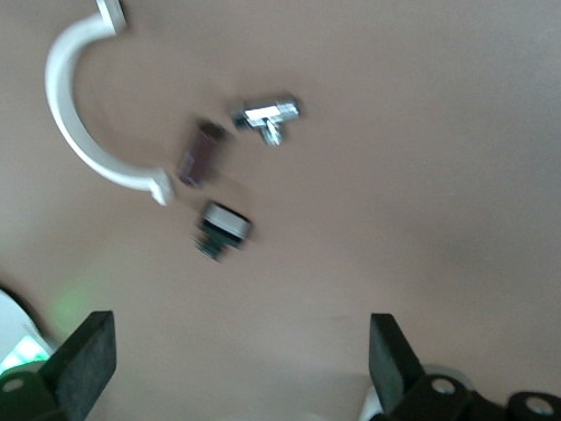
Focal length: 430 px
### From the camera's view, a person staring at the silver fitting at pixel column 266, row 114 hears 'look at the white curved clip at pixel column 64, row 105'. Which way do they turn, left or right?
Left.

### When pixel columns are numbered from the left, which object has the smaller column index, the white curved clip at pixel column 64, row 105 or the silver fitting at pixel column 266, row 114?
The white curved clip.

